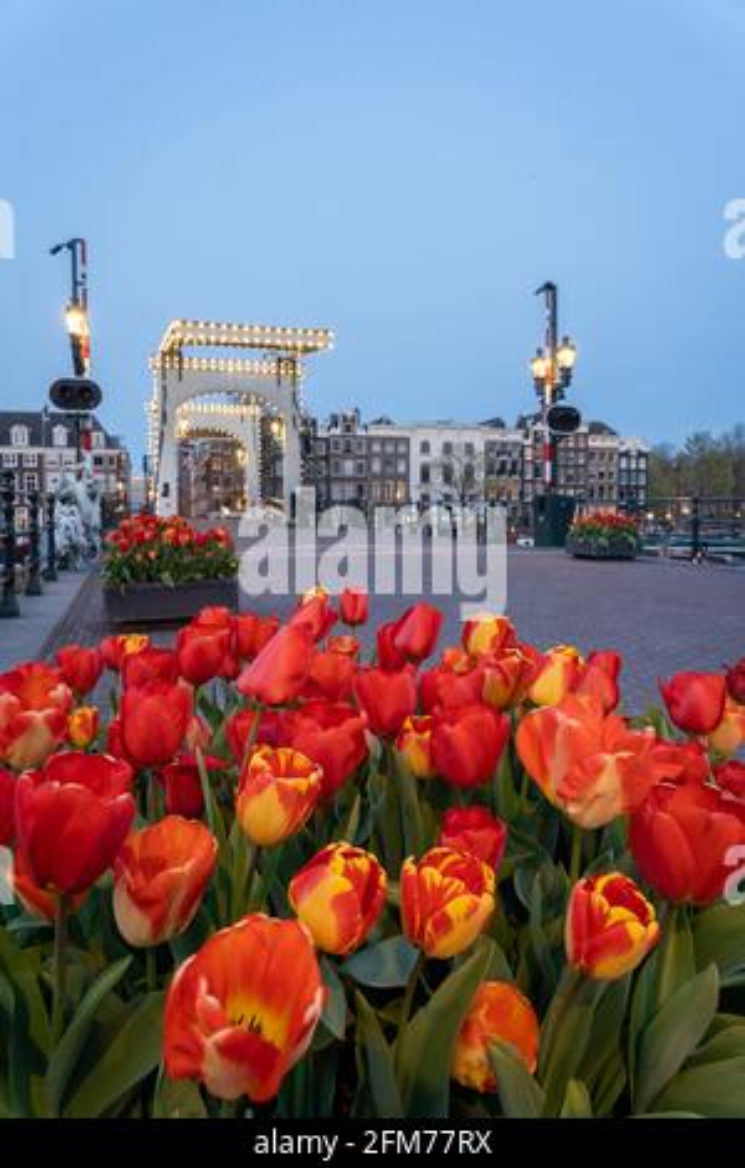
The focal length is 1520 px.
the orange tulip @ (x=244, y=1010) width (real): 6.9 cm
